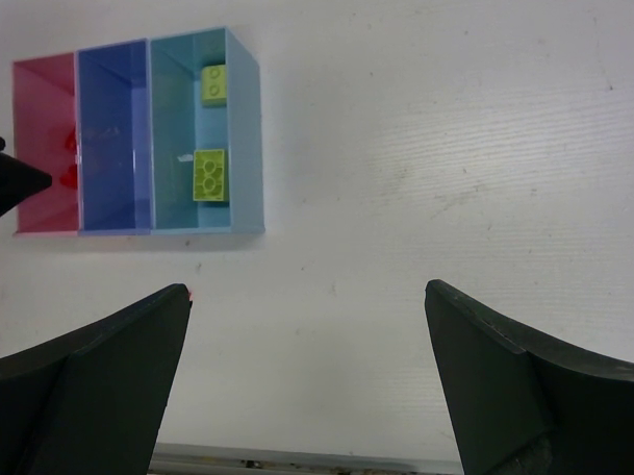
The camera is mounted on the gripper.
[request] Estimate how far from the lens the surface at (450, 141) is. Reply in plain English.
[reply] About 352 millimetres from the camera.
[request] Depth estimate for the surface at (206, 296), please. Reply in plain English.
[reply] Maybe 411 millimetres.
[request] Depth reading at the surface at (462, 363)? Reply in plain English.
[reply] It's 109 millimetres away.
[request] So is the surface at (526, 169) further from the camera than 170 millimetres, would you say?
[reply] yes
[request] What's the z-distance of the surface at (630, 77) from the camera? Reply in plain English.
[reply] Somewhere near 318 millimetres.
